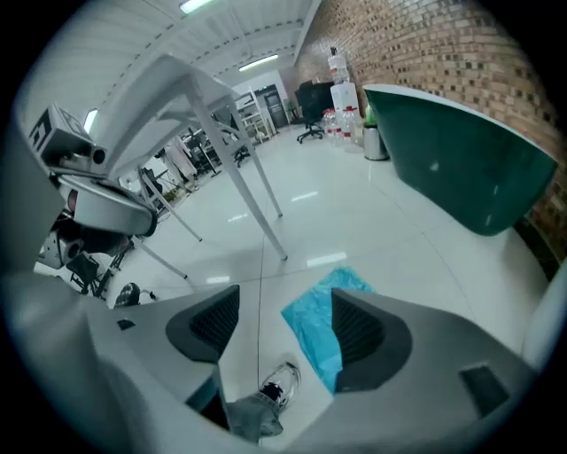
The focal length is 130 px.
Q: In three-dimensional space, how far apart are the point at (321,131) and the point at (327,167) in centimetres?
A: ~167.8 cm.
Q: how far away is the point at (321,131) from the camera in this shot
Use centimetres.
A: ~224.0 cm.
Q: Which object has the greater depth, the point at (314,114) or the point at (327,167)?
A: The point at (314,114).
